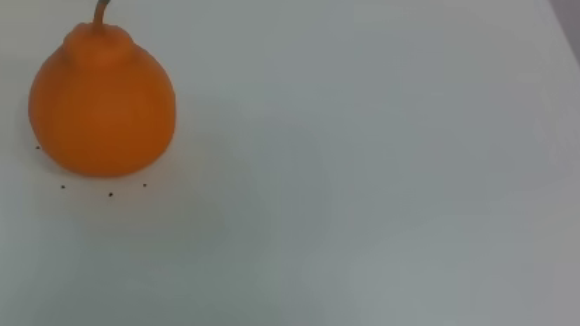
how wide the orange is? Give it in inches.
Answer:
3.2
